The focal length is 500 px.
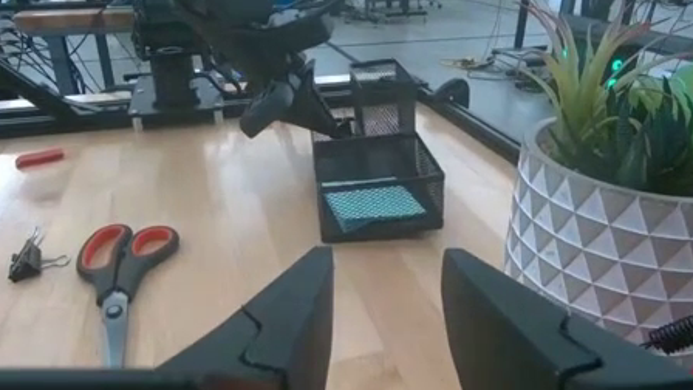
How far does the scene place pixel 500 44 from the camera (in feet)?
13.520

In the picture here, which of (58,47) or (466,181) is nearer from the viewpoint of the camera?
(466,181)

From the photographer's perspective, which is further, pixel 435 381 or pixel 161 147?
pixel 161 147

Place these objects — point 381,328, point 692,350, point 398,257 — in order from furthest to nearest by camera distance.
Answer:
1. point 398,257
2. point 381,328
3. point 692,350

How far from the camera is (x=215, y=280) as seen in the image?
37.1cm

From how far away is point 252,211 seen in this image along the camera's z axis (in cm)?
46.5

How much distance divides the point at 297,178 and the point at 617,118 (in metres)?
0.334

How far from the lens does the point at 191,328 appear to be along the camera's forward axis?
1.060 feet

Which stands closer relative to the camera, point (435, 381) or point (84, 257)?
point (435, 381)

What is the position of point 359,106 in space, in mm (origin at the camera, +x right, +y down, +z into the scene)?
(13, -92, 520)

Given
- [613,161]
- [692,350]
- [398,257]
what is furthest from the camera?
[398,257]

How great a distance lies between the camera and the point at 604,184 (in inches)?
9.32

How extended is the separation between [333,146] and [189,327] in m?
0.236

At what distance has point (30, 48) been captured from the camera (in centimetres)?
177.1

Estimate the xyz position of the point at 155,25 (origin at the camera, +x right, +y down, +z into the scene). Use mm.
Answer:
(-241, -213, 626)

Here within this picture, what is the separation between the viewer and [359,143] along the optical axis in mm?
495

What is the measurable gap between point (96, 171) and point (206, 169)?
0.118 metres

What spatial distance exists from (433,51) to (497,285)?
4.098m

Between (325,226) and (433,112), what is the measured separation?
14.26 inches

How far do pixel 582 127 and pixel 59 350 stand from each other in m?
0.329

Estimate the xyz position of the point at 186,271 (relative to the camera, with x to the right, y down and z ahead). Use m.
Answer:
(-0.123, 0.058, 0.380)

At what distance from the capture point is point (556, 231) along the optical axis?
0.865ft

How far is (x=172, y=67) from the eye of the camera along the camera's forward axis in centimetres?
66.0
